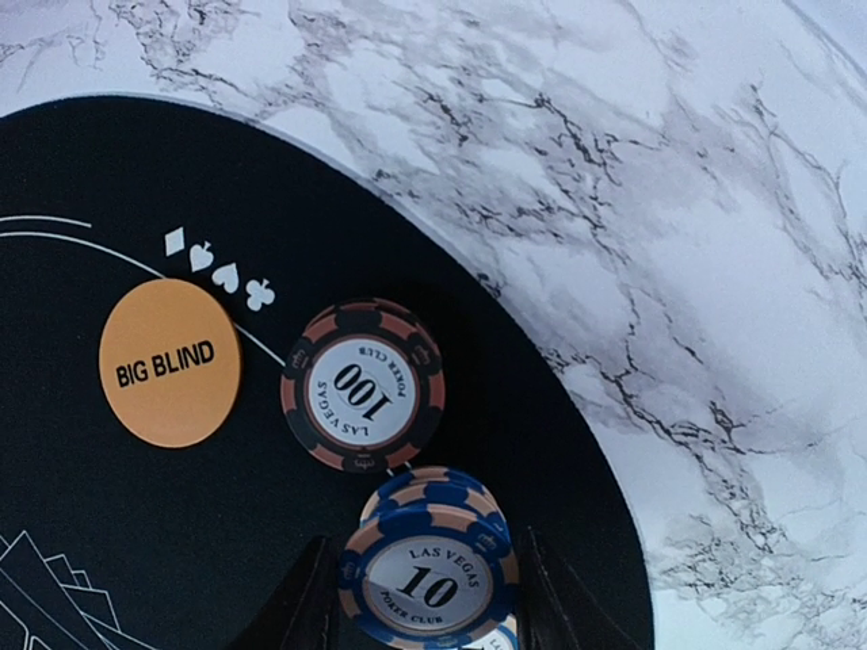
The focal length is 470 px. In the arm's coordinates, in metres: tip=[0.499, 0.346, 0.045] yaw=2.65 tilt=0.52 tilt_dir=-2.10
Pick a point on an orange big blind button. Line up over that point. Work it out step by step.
Orange big blind button: pixel (170, 348)
Where the gripper would land: (427, 558)
Gap right in the picture ~ -0.072 m
Gap up in the picture ~ 0.047 m
Picture right, in the arm's axes = (cos(yaw), sin(yaw)) = (cos(2.65), sin(2.65)) = (-0.882, 0.472)
Picture up, in the arm's axes = (-sin(yaw), cos(yaw)) = (-0.472, -0.882)
Move = gap right * picture right + gap up * picture up = -0.072 * (-0.882, 0.472) + 0.047 * (-0.472, -0.882) = (0.041, -0.075) m
New position = tip + move = (0.499, 0.346) + (0.041, -0.075) = (0.540, 0.271) m
Length of the move = sqrt(0.041**2 + (-0.075)**2) = 0.085 m
Lined up already (within 0.02 m)? 0.085 >= 0.02, so no
